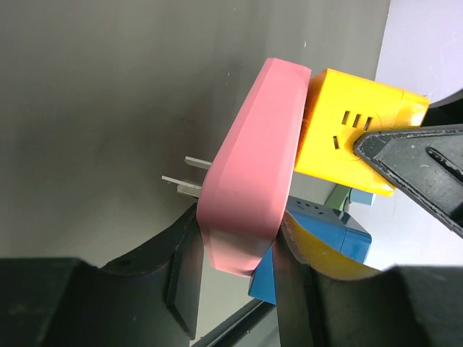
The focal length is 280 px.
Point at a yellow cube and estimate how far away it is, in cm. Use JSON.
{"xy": [348, 106], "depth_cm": 15.0}
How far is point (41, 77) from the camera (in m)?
0.109
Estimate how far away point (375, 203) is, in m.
0.789
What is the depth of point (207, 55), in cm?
18.5
